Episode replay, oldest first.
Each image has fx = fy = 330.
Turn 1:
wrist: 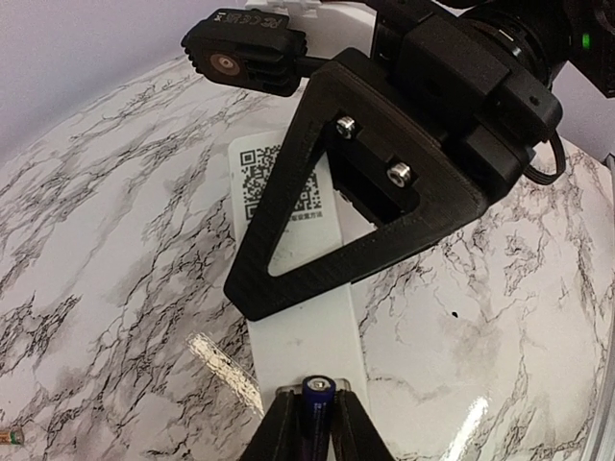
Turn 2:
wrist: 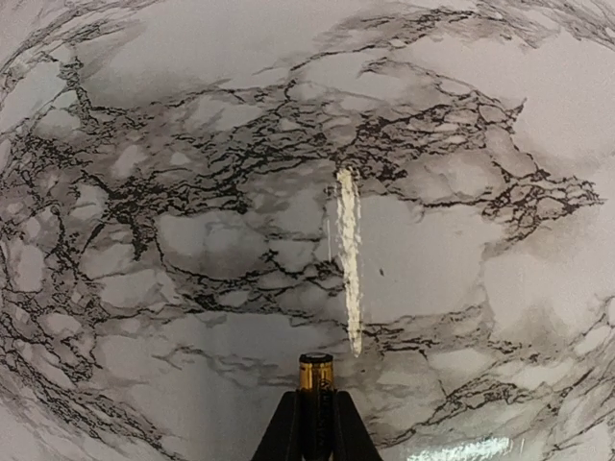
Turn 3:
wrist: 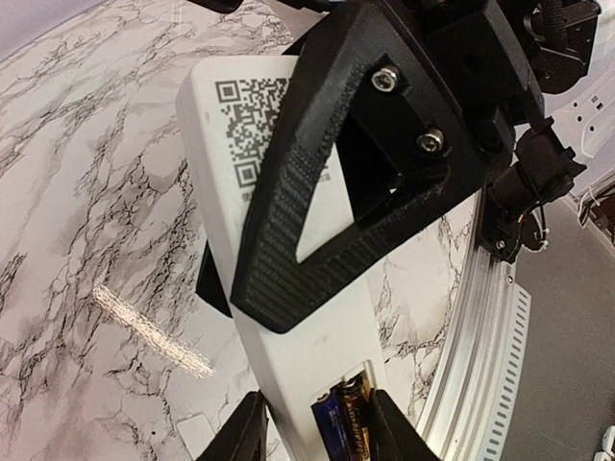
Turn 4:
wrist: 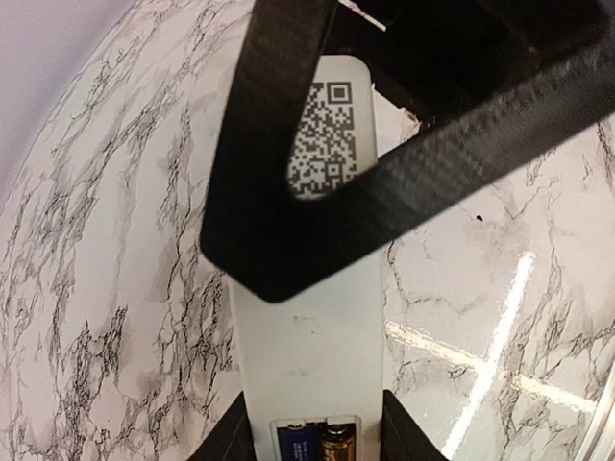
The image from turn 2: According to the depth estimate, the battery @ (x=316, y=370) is 0.089m from the camera.
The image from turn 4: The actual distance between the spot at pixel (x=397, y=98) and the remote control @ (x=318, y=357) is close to 0.076m.
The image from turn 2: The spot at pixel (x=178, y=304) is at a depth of 0.102m.
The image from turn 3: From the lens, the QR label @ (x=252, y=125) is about 0.069m away.
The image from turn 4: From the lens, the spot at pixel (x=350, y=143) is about 0.063m away.
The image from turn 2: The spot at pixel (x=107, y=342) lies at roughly 0.100m from the camera.
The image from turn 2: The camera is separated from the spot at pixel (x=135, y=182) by 0.109m.
